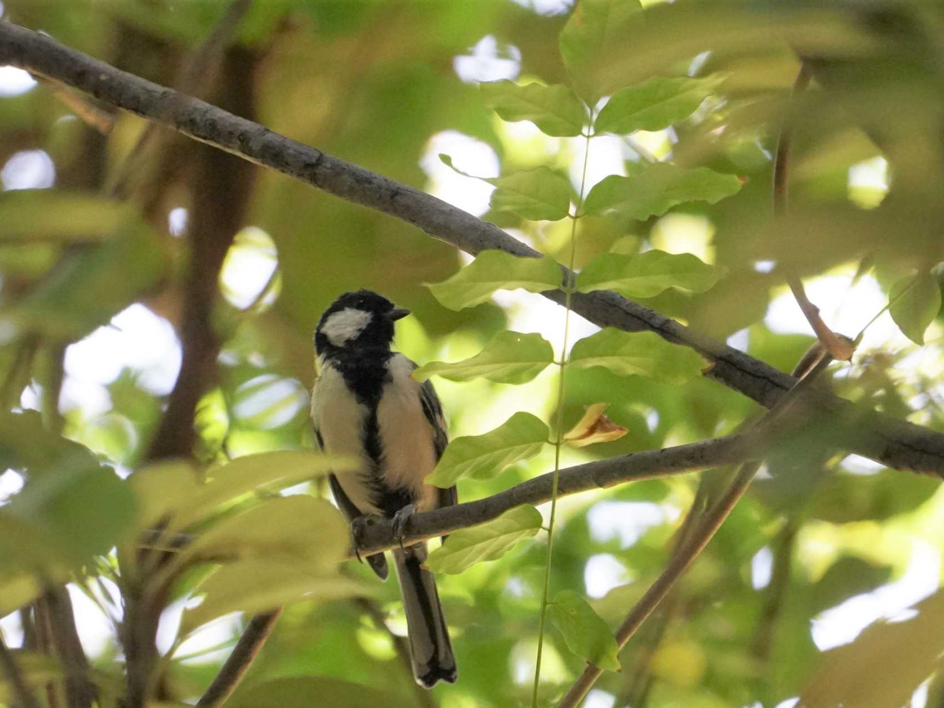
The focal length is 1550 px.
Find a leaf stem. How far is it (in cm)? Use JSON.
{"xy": [559, 451], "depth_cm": 54.7}
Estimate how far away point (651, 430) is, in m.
0.726
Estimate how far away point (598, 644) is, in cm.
51.7
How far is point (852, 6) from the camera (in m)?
0.359
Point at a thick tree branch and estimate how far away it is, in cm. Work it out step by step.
Pixel: (569, 484)
Edge pixels: (356, 538), (764, 436)
Apparent span = √((764 − 356)² + (538 − 436)²) = 421 px
True span ≈ 15.1 cm
Depth = focal length × true span / apparent span = 1550 × 15.1 / 421 = 55.6 cm
